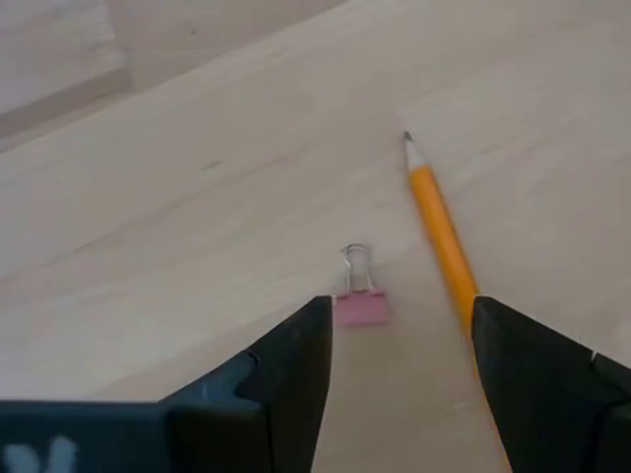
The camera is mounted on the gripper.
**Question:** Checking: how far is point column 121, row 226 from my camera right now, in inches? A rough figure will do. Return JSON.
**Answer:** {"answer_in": 6}

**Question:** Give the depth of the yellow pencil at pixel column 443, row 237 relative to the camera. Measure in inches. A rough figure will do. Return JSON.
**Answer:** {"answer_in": 5}

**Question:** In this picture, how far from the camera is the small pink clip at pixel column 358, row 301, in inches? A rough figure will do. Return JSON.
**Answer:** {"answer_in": 5}

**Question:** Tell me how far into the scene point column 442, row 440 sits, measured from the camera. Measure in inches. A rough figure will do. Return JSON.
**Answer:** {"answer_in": 5}

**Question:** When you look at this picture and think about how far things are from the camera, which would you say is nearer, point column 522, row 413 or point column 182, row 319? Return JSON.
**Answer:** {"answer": "point column 522, row 413"}

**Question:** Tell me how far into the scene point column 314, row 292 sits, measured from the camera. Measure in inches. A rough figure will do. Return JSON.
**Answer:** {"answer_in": 5}

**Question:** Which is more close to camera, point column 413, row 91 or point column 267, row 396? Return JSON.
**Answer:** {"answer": "point column 267, row 396"}

